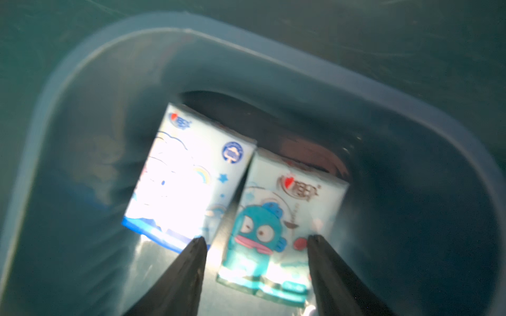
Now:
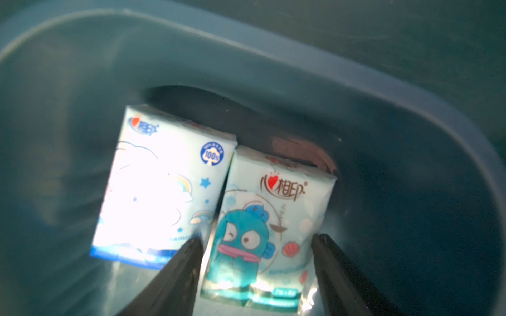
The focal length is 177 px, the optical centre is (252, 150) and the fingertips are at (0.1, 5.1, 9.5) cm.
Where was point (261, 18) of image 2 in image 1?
[292, 35]
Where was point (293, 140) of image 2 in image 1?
[308, 145]
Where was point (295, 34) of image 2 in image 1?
[323, 50]
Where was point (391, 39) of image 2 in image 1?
[412, 56]
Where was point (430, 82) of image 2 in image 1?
[450, 98]
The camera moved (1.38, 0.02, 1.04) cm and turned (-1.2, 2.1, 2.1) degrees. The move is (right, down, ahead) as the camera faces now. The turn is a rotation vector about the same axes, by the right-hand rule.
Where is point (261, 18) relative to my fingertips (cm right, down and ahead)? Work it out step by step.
Same point in image 1: (292, 35)
Lens distortion: small
Without the rotation = (292, 35) rotated by (1.2, -2.1, -2.1) degrees = (281, 29)
Parallax in x = 281 − 261 = 20 px
Pixels from centre = 281 − 252 = 29 px
Depth = (focal length × move right − pixels from centre × move ahead) / parallax = (177 × 1.38 − 29 × 1.04) / 20 = (244.26 − 30.16) / 20 = 214.1 / 20 = 10.7 cm
Right of the camera ≈ 0.5 cm
Down from the camera ≈ -7.4 cm
Offset = (right, down, depth) − fingertips = (0.5, -7.4, 10.7) − (0.1, 5.1, 9.5) = (0.4, -12.5, 1.2) cm
Between the fingers? no
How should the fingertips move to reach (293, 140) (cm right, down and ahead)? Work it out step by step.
Same point in image 1: (308, 145)
Lens distortion: small
Without the rotation = (308, 145) rotated by (1.2, -2.1, -2.1) degrees = (301, 139)
Parallax in x = 301 − 293 = 8 px, too small to triangulate
Depth by eye ≈ 11.0 cm
Right of the camera = (x − centre x) × depth / focal length = (293 − 252) × 11.0 / 177 = 2.5 cm
Down from the camera = (y − centre y) × depth / focal length = (140 − 150) × 11.0 / 177 = -0.6 cm
Offset = (right, down, depth) − fingertips = (2.5, -0.6, 11.0) − (0.1, 5.1, 9.5) = (2.4, -5.7, 1.5) cm
Between the fingers? no
